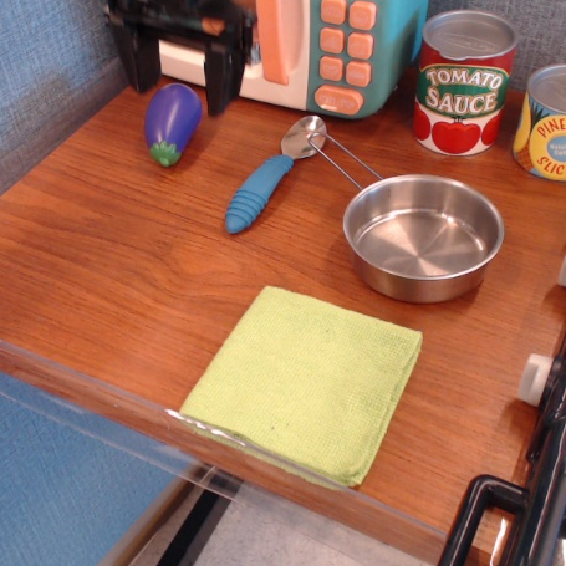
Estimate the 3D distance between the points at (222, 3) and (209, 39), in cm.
2.2
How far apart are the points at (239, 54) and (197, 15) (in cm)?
3.2
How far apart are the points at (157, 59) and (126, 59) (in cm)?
2.9
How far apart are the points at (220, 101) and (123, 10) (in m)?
0.079
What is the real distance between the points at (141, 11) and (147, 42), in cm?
2.0
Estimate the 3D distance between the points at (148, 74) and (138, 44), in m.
0.026
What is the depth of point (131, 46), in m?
0.460
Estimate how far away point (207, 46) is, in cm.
44.8
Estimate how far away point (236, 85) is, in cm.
47.7
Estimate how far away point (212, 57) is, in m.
0.440
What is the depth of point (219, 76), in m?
0.447
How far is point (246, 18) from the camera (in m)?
0.428
